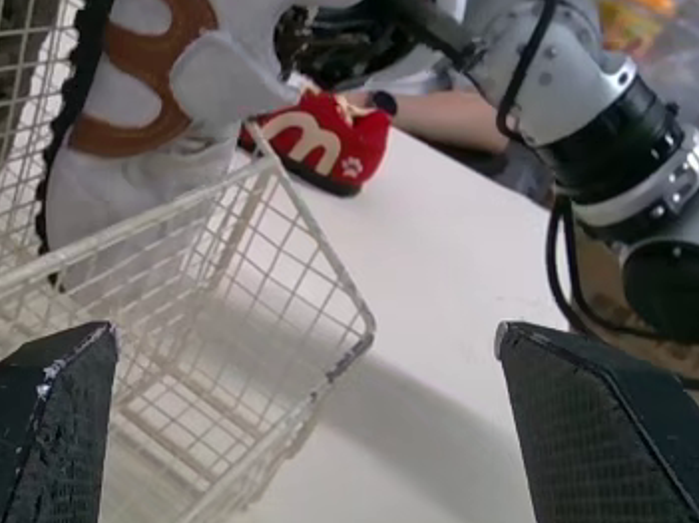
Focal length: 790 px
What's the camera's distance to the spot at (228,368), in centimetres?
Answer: 40.6 cm
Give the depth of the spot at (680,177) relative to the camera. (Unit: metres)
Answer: 0.389 m
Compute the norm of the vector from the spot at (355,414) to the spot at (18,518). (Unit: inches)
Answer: 14.6 in
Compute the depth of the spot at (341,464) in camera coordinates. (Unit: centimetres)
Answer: 39.2 cm
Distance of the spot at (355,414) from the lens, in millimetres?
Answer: 426 mm
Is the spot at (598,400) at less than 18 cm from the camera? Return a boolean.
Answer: true
